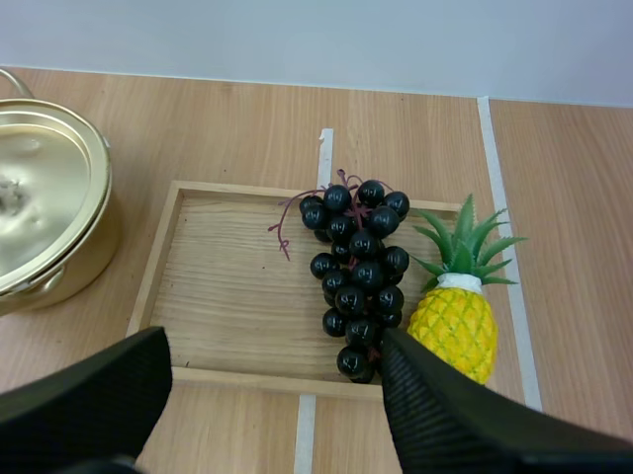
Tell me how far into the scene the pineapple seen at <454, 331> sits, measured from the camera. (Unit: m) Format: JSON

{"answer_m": 0.234}

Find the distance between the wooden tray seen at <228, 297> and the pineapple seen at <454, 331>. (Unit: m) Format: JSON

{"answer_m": 0.168}

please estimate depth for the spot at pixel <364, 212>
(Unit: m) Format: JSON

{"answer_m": 0.297}

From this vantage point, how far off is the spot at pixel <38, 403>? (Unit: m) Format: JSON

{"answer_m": 0.066}

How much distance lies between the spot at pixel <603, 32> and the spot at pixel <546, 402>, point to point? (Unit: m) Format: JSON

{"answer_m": 0.323}

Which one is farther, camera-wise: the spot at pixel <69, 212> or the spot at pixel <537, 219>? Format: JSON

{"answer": "spot at pixel <537, 219>"}

